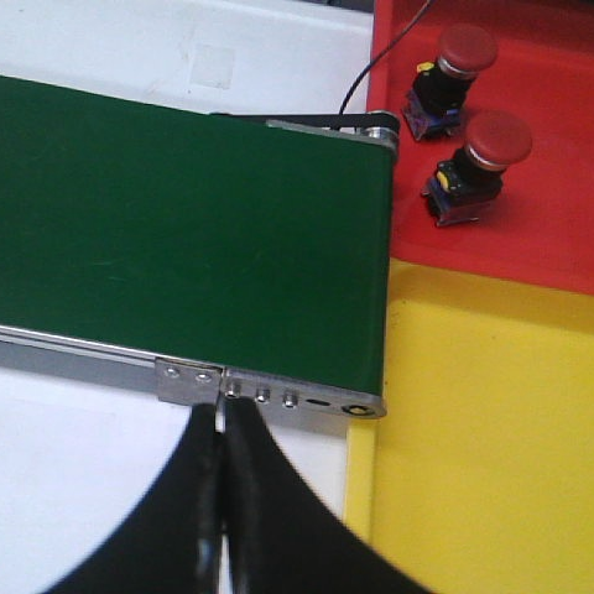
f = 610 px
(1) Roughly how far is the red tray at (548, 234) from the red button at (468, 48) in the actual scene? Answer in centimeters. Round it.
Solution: ~14 centimeters
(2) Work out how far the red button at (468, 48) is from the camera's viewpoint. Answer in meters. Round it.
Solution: ~0.39 meters
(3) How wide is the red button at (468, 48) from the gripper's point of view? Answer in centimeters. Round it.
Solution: ~4 centimeters
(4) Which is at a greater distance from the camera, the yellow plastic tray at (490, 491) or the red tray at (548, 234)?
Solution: The red tray
